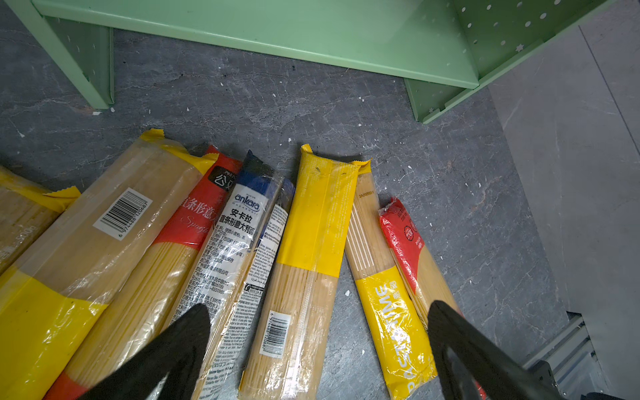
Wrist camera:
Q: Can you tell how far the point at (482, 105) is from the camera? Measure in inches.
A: About 23.5 inches.
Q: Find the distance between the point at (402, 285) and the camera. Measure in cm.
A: About 31.5 centimeters.
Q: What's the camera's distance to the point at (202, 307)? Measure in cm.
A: About 9.3 centimeters.
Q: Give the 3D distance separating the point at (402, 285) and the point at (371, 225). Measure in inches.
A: About 3.5 inches.
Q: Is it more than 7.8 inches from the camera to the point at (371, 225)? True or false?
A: True.
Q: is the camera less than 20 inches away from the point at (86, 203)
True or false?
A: True.
